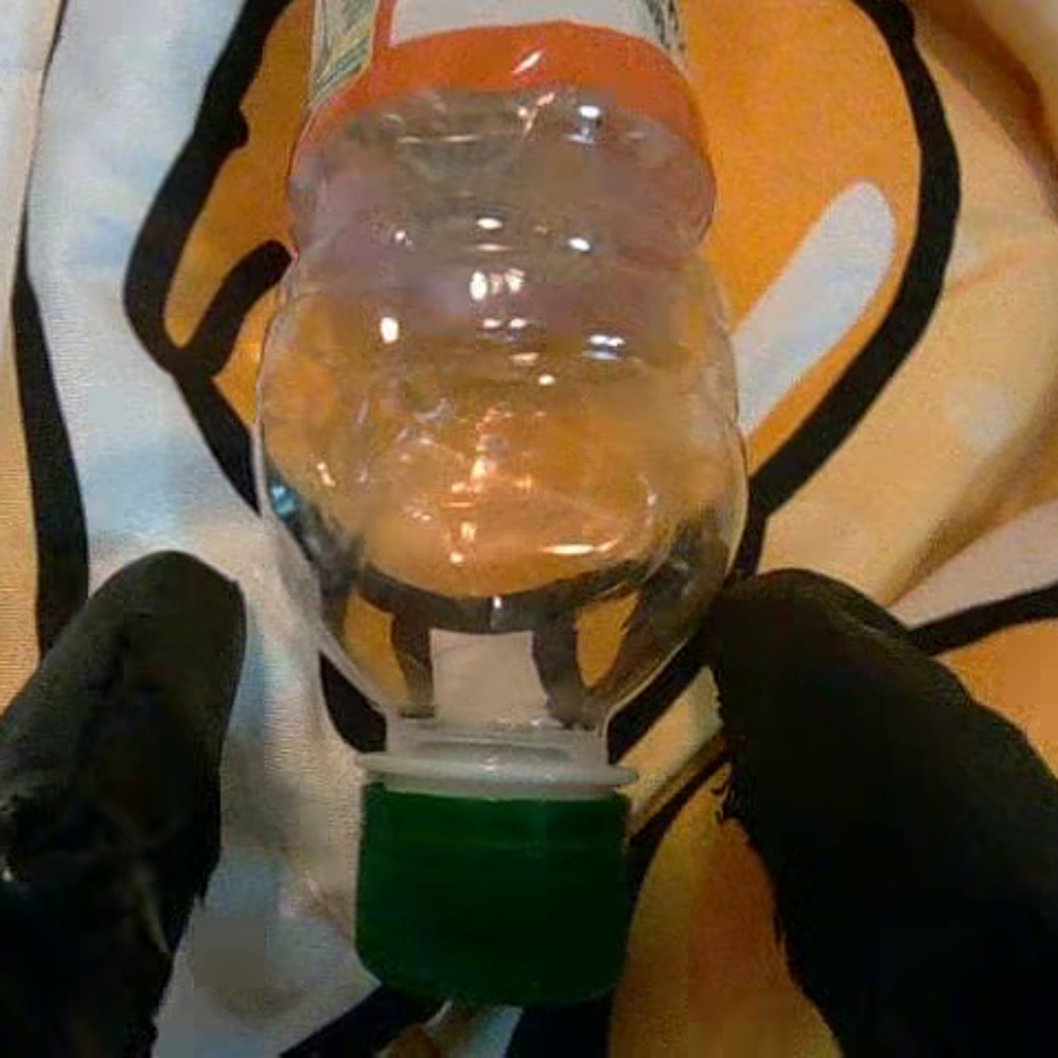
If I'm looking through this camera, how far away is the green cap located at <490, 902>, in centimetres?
~8.4 centimetres
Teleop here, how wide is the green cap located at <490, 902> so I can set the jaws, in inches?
~0.7 inches
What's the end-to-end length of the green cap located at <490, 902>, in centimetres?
~2.7 centimetres
